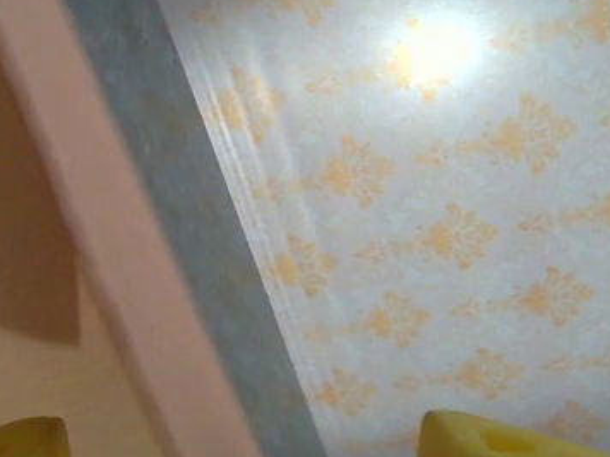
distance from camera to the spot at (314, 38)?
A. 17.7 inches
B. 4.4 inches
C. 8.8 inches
A
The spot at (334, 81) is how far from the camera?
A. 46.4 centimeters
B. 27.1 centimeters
A
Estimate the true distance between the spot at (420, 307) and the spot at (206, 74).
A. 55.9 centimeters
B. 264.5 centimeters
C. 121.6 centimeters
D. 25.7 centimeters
D
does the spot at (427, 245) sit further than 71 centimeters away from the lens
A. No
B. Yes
A
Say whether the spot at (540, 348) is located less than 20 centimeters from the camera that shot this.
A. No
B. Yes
A
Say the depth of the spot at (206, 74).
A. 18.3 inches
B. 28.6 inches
A
